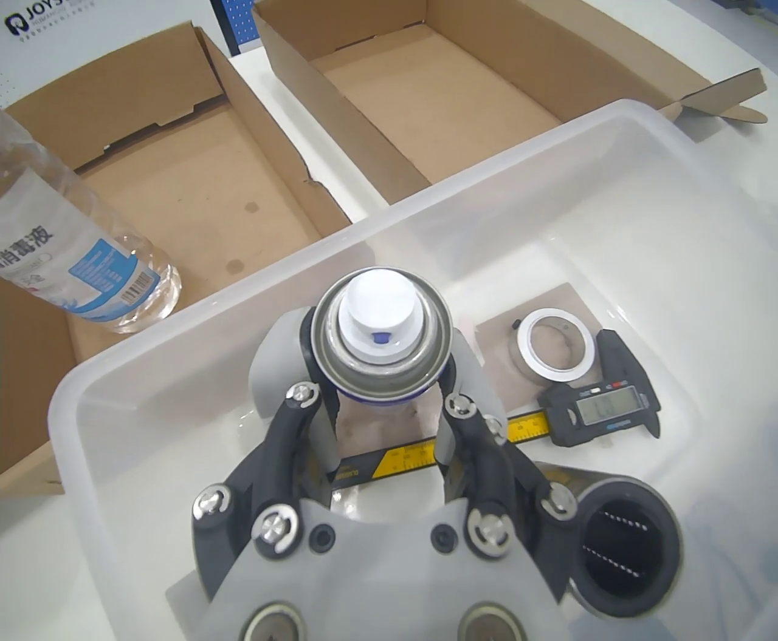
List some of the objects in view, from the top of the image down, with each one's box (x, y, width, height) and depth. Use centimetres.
- open cardboard box: [253, 0, 513, 203], 29.0 cm
- open cardboard box: [0, 24, 348, 471], 27.8 cm
- silver metal ring: [509, 308, 87, 76], 18.4 cm
- digital caliper: [538, 329, 123, 118], 16.9 cm
- black cylinder: [539, 465, 143, 153], 10.3 cm
- silver metal ring: [251, 504, 49, 50], 6.2 cm

